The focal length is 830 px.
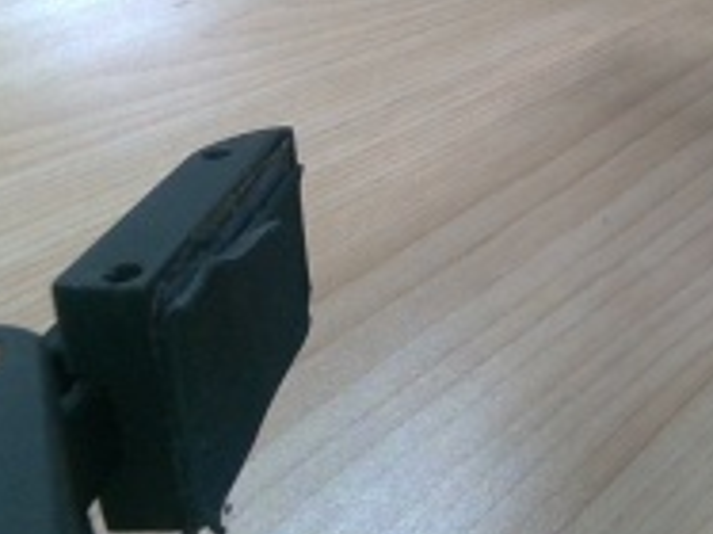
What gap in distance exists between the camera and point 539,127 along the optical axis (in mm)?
230

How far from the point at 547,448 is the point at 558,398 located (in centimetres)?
1.2

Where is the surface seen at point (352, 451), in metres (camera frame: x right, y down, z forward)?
(0.000, 0.038, 0.179)

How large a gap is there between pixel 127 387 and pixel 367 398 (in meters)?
0.109

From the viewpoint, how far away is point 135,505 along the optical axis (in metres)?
0.086

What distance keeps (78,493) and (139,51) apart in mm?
211

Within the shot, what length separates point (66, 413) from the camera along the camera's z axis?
7.7cm

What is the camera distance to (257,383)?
0.096 meters

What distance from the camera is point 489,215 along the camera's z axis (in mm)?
213

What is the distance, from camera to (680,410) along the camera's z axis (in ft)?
0.574

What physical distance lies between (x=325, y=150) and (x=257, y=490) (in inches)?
3.70

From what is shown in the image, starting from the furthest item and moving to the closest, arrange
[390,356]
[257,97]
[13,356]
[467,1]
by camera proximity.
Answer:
[467,1] → [257,97] → [390,356] → [13,356]

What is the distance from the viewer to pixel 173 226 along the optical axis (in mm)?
86

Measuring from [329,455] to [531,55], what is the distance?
13.9cm

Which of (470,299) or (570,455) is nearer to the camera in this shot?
(570,455)

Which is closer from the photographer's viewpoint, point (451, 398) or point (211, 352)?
point (211, 352)

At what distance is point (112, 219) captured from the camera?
0.222m

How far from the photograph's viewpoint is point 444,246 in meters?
0.208

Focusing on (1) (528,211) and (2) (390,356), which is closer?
(2) (390,356)

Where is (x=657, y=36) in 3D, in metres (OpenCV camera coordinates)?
(0.097, -0.075, 0.251)

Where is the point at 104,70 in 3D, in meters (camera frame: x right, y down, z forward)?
(-0.071, -0.057, 0.256)

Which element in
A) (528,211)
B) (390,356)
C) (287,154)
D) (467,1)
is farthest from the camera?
(467,1)
